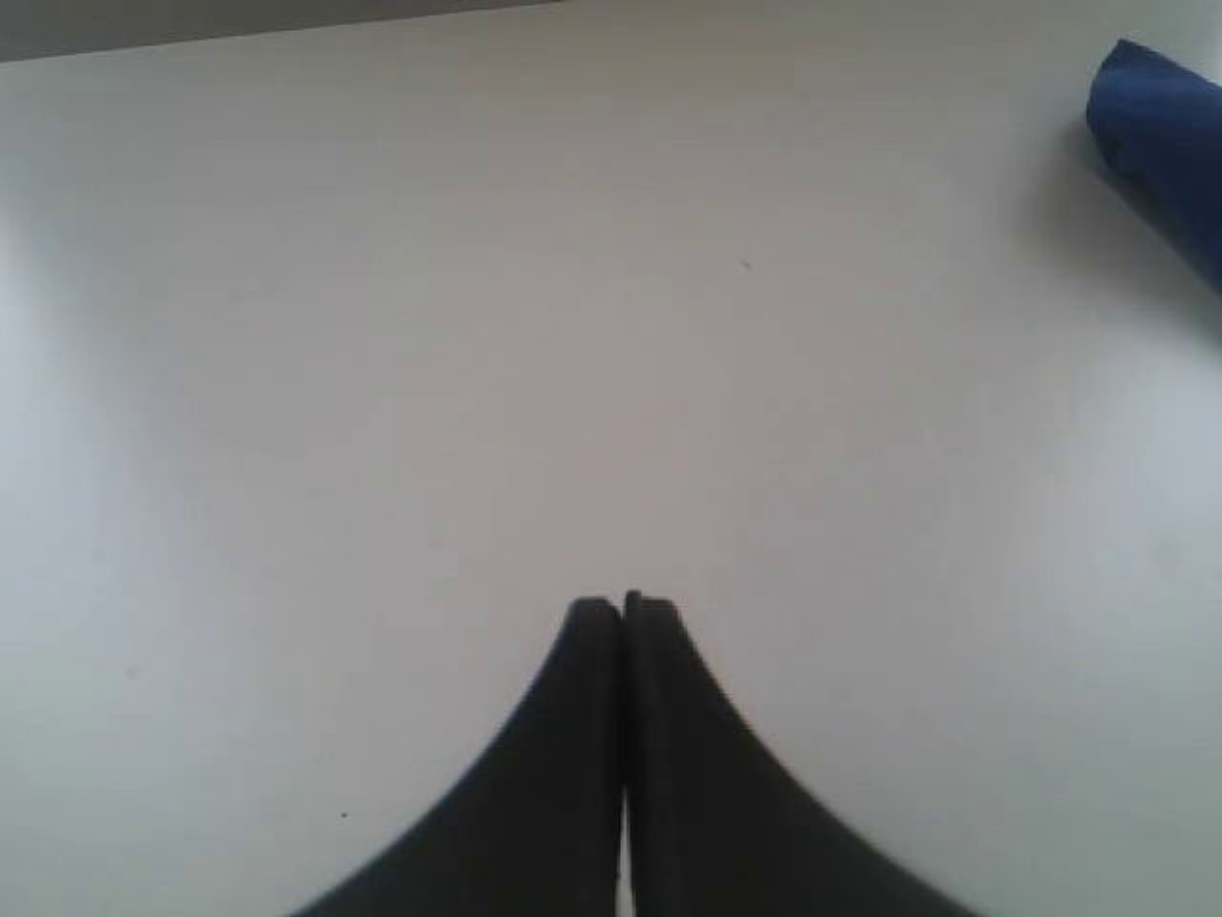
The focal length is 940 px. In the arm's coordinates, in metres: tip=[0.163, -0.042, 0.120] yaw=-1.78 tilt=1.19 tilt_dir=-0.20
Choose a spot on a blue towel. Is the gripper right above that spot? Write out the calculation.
Blue towel: pixel (1161, 130)
Spot straight below the gripper: below the picture
Error right in the picture: about 0.240 m
Error up in the picture: about 0.328 m
Picture right, in the arm's axes = (cos(yaw), sin(yaw)) = (cos(-1.78), sin(-1.78)) = (-0.208, -0.978)
Picture up, in the arm's axes = (-sin(yaw), cos(yaw)) = (0.978, -0.208)
Move = error right * picture right + error up * picture up = 0.240 * (-0.208, -0.978) + 0.328 * (0.978, -0.208) = (0.271, -0.303) m
Goal = tip + move = (0.163, -0.042) + (0.271, -0.303) = (0.434, -0.345) m
Length of the move = sqrt(0.271^2 + (-0.303)^2) = 0.407 m
Lined up (within 0.02 m)? 0.407 >= 0.02, so no
